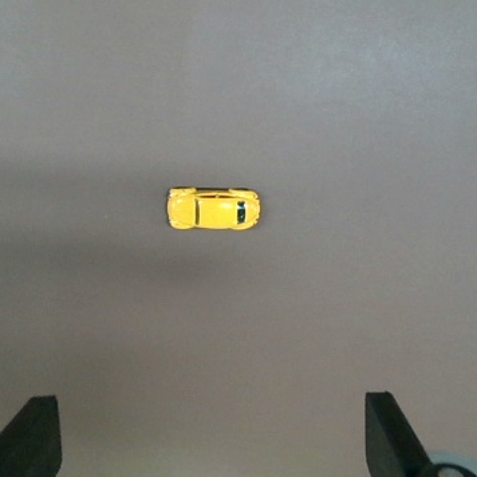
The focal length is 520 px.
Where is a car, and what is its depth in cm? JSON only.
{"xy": [216, 209], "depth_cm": 58.0}
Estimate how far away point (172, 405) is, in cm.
67.0
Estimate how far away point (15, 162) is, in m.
0.61
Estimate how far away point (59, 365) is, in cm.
66.2
